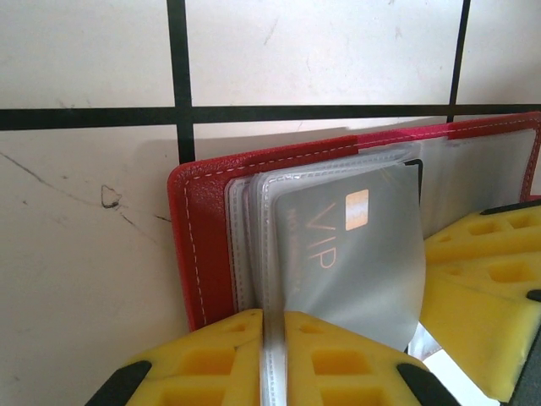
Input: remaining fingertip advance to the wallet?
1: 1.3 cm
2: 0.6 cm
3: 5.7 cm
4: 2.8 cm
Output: 3
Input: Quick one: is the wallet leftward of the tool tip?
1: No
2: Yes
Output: 1
